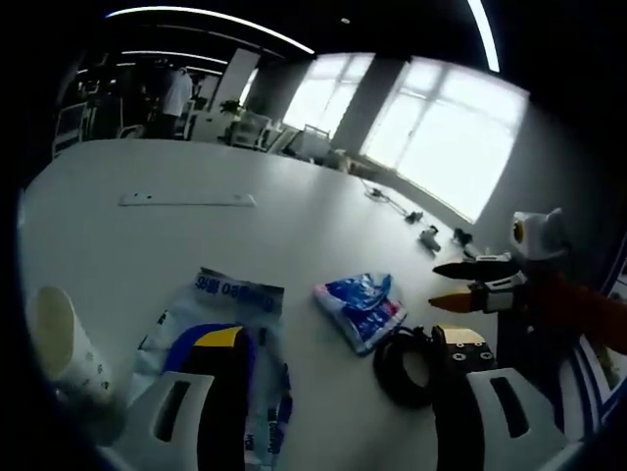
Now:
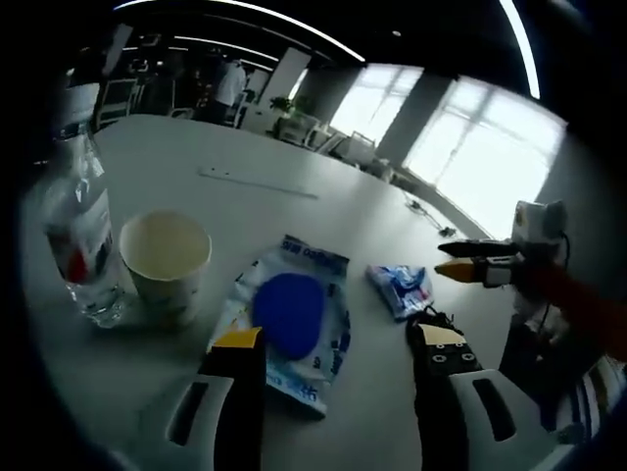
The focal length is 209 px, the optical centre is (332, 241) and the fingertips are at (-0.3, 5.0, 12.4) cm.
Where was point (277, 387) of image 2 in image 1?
out of view
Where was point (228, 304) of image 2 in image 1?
[136, 380]
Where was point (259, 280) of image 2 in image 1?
[168, 340]
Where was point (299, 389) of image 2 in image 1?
out of view
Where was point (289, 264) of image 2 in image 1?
[206, 309]
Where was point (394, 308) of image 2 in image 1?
[353, 341]
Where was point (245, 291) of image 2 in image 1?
[152, 359]
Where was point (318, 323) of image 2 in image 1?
[246, 388]
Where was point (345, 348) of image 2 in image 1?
[286, 417]
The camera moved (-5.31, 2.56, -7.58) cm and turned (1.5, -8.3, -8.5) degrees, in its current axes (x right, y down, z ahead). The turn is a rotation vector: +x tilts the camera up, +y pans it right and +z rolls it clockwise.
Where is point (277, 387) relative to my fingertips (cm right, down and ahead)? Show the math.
In image 1: out of view, so can't triangulate
Depth by eye ≈ 12.0 cm
Right of the camera ≈ -4.0 cm
Down from the camera ≈ 10.6 cm
From the fingertips = (right, down, depth) - fingertips = (-4.0, 10.6, 12.0) - (-0.3, 5.0, 12.4) = (-3.7, 5.6, -0.4) cm
If I closed now, would that point be between the fingertips? no
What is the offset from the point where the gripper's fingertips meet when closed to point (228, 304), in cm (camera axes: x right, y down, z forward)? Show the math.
In image 1: (136, 380)
Lens distortion: too large to triangulate
Depth by eye ≈ 16.7 cm
Right of the camera ≈ -9.5 cm
Down from the camera ≈ 5.8 cm
From the fingertips = (right, down, depth) - fingertips = (-9.5, 5.8, 16.7) - (-0.3, 5.0, 12.4) = (-9.2, 0.8, 4.3) cm
If I closed now, would that point be between the fingertips? no
